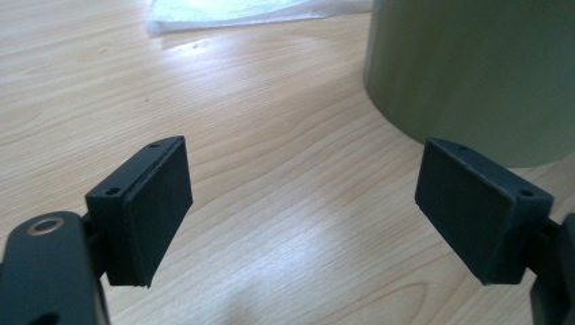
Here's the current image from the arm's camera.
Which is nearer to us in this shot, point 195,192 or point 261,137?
Point 195,192
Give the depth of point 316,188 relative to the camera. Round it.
18 cm
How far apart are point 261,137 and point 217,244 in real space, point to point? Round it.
8 cm
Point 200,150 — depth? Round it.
20 cm
